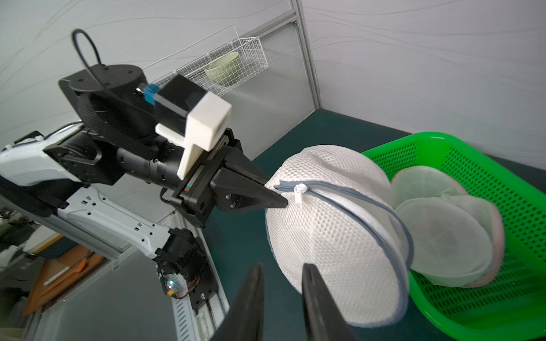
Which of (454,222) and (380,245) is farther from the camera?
(454,222)

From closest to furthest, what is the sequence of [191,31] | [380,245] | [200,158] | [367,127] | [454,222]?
1. [380,245]
2. [200,158]
3. [454,222]
4. [191,31]
5. [367,127]

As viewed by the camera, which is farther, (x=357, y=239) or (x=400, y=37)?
(x=400, y=37)

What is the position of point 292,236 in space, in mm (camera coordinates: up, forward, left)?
(-68, 199, -13)

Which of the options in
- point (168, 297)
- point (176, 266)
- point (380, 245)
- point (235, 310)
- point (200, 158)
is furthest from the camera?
point (168, 297)

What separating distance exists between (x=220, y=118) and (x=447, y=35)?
1.943ft

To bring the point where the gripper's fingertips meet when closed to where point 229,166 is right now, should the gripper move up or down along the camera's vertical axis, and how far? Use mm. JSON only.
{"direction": "up", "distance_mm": 50}

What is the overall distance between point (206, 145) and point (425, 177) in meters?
0.538

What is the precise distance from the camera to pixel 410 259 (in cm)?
17.1

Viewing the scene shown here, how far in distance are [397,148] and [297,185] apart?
1.423 ft

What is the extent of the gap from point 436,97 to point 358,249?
0.581 m

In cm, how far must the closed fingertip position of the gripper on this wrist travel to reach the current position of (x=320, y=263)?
10.2

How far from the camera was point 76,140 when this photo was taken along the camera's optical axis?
248 mm

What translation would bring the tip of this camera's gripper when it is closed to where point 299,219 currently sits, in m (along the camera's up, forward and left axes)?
(0.002, 0.090, -0.019)

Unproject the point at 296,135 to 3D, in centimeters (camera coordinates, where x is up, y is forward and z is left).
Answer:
(12.8, 87.1, -7.7)

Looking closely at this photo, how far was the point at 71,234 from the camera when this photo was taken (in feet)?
1.905

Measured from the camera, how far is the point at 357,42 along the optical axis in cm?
62.2

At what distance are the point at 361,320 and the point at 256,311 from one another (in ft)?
0.575

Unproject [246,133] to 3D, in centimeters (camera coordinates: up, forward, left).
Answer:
(12.4, 80.0, 13.7)

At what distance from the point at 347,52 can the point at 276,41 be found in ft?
0.870

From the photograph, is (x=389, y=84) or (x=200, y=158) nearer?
(x=200, y=158)

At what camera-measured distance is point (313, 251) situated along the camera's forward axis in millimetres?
182

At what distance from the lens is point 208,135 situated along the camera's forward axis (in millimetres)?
141

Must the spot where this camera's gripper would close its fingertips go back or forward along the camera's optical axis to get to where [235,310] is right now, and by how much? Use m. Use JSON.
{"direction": "back", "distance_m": 0.028}

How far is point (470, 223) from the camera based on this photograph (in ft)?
1.214

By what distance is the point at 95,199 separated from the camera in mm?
393

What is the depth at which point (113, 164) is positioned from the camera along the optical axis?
257 mm
